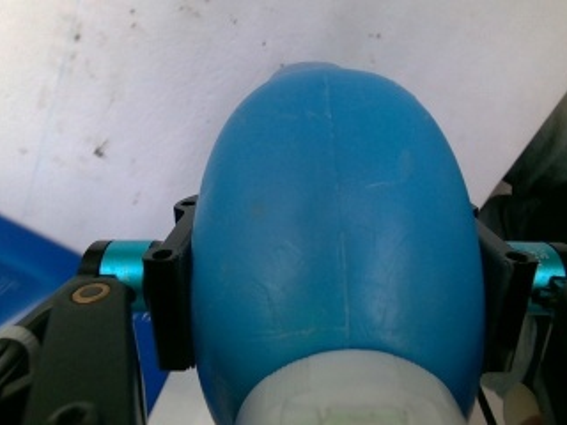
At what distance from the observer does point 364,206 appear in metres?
0.074

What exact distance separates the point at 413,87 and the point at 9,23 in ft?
0.872

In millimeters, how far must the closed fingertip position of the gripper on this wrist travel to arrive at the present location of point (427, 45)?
183

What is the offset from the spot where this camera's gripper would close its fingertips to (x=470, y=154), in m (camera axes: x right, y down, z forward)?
(0.115, -0.046, 0.144)

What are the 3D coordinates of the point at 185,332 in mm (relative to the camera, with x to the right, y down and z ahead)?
(-21, 26, 83)

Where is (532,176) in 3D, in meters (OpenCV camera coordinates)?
(0.263, -0.038, 0.400)

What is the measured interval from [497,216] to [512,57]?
0.882 feet

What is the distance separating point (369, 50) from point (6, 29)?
23.7cm

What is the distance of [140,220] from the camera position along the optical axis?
0.293m

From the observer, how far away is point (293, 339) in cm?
6.6

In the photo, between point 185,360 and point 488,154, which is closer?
point 185,360

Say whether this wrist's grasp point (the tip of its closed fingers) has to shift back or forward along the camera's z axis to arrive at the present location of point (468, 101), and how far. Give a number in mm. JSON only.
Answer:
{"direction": "forward", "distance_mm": 132}

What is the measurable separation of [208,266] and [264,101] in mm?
40

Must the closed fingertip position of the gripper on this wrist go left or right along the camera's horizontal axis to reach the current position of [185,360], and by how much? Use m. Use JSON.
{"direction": "left", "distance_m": 0.032}

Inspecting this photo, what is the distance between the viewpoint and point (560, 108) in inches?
13.36

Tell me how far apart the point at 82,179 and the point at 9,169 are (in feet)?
0.183

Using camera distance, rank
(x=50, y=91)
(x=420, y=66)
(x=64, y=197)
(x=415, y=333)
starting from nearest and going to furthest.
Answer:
(x=415, y=333) → (x=420, y=66) → (x=50, y=91) → (x=64, y=197)

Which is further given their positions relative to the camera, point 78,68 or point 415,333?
point 78,68

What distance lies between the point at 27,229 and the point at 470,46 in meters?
0.343

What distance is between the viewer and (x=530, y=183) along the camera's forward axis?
1.342 feet

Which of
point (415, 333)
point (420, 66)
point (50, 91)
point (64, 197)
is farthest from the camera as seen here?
point (64, 197)

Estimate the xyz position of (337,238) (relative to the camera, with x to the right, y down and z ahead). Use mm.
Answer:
(10, 5, 71)

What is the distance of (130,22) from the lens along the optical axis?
0.803 ft

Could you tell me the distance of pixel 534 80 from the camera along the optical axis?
23.8cm

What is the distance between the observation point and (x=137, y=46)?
0.819 ft

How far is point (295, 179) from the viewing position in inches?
3.02

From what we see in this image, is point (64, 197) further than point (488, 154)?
Yes
